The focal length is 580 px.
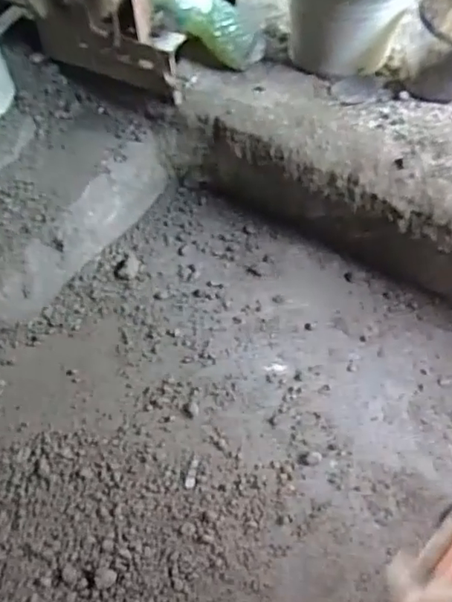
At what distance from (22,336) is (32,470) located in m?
0.254

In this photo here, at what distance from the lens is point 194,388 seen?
0.995 metres

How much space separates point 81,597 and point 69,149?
79.4cm

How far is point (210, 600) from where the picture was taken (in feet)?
2.720

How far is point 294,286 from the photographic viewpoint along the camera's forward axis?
3.613ft

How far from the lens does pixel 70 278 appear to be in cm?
109.1

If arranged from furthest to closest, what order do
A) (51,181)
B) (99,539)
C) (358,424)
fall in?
(51,181)
(358,424)
(99,539)

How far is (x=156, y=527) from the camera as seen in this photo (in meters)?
0.872

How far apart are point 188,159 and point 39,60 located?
34.5cm

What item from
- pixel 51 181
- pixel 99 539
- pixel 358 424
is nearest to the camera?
pixel 99 539

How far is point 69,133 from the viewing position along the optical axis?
113.5 cm

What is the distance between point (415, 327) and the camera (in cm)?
105.4

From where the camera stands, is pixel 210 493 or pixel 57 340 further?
pixel 57 340

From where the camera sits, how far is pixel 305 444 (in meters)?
0.948

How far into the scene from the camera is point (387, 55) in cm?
116.5

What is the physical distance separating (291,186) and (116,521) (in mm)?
651

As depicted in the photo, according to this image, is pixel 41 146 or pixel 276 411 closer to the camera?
pixel 276 411

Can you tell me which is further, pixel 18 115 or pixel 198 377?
pixel 18 115

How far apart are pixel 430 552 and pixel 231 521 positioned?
378 mm

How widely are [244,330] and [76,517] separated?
428 mm

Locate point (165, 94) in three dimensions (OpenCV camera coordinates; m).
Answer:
(-0.112, -0.371, 1.080)

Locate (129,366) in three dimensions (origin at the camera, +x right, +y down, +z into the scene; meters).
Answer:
(-0.170, 0.115, 1.013)

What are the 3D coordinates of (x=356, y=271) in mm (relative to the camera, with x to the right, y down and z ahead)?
(234, -51, 1102)
